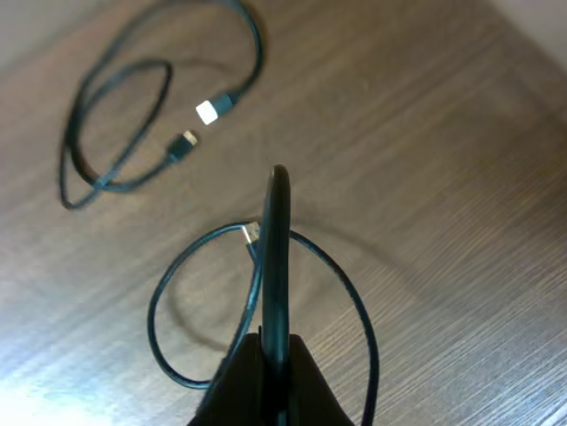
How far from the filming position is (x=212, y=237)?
31.8 cm

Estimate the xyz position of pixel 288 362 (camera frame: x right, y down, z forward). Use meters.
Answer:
(0.001, 0.029, 0.075)

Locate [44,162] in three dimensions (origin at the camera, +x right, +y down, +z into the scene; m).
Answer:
(-0.216, -0.045, 0.337)

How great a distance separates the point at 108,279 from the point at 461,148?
1.038 ft

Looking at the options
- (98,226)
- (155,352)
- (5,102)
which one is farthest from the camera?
(5,102)

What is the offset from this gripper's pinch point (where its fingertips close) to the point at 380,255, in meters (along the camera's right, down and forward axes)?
(0.081, -0.001, 0.216)

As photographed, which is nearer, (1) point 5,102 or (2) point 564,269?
(2) point 564,269

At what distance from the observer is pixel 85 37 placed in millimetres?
363

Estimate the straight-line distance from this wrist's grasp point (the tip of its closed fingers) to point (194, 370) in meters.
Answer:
0.231

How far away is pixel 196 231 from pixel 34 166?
6.40 inches

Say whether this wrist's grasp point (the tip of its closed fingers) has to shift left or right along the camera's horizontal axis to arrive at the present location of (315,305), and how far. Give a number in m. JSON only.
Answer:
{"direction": "right", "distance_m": 0.028}

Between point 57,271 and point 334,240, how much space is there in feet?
0.768

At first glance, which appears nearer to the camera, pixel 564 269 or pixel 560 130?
pixel 564 269

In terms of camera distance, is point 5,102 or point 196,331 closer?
point 196,331

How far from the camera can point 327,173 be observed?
0.326 meters

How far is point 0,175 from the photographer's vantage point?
33.6 centimetres

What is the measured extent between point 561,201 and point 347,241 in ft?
0.581

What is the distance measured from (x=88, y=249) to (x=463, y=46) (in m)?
0.376

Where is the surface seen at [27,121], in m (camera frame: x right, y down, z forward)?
(-0.237, -0.085, 0.346)

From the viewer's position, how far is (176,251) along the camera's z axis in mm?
317

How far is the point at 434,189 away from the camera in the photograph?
1.051 ft

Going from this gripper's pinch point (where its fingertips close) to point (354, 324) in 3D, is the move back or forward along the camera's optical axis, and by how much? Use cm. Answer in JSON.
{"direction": "forward", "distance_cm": 20.5}

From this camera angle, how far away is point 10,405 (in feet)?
0.970

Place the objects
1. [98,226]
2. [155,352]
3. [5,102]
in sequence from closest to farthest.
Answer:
1. [155,352]
2. [98,226]
3. [5,102]

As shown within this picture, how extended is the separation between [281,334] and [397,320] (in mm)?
245

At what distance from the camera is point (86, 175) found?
33.3 centimetres

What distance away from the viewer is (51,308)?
31.1 cm
